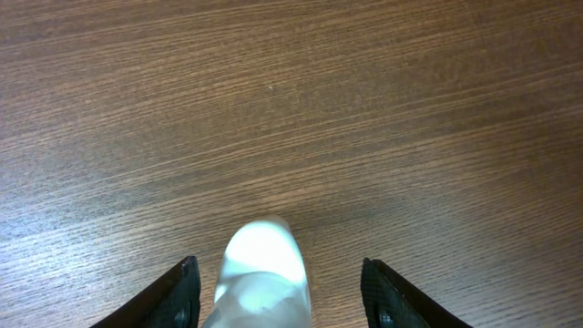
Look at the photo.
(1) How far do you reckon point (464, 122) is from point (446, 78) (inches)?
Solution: About 1.3 in.
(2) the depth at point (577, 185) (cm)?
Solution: About 20.2 cm.
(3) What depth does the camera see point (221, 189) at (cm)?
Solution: About 19.4 cm.
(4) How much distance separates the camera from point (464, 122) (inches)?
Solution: About 8.1 in.
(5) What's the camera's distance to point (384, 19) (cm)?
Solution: About 21.8 cm.
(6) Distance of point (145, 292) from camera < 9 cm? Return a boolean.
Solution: True
